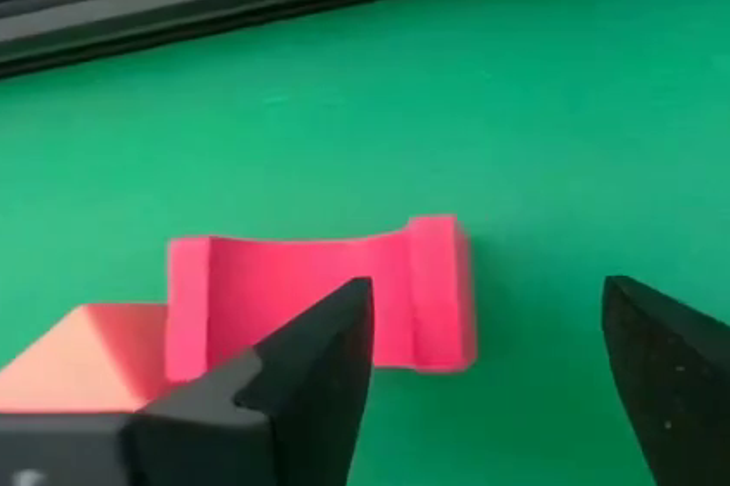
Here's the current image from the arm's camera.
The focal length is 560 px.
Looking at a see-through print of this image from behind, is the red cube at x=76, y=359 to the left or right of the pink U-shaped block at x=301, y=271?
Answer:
Right.
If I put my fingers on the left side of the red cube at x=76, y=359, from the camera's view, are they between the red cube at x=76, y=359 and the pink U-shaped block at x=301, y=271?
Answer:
No.
